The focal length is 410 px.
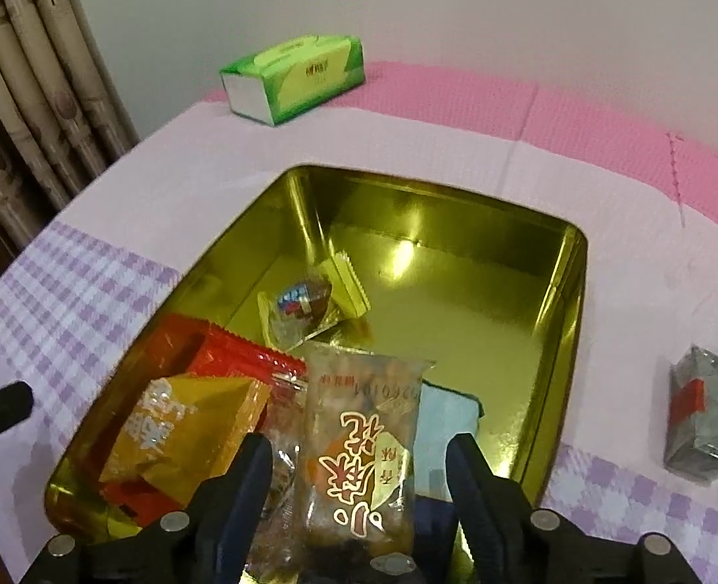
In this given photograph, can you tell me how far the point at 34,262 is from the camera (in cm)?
31.3

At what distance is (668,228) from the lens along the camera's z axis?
9.39 inches

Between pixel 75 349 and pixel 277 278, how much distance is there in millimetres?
153

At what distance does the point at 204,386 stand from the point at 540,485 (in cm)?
13.3

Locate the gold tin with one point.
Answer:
(568, 312)

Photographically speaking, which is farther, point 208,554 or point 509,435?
point 509,435

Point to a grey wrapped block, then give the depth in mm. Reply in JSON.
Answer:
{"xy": [701, 417], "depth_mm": 129}

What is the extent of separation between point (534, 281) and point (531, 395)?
7.0 cm

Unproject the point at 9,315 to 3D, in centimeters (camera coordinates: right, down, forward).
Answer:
(-32.3, 0.9, 27.2)

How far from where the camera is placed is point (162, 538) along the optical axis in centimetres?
6.1

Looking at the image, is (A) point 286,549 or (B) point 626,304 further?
(B) point 626,304

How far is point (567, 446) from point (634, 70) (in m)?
0.396

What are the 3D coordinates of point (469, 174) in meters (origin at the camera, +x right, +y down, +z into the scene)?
(0.082, -0.090, 0.291)

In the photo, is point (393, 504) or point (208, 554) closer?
point (208, 554)

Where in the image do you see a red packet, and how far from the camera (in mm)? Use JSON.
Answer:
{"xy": [223, 351], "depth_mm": 197}

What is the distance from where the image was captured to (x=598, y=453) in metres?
0.151

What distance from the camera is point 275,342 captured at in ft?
0.680

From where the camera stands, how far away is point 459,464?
9.7 cm

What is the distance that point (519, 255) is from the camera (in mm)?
209

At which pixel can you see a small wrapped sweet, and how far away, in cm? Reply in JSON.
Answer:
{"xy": [305, 301], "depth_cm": 20.0}

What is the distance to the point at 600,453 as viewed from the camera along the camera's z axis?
15.1cm

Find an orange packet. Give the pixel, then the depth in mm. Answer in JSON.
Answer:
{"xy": [182, 428], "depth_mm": 143}
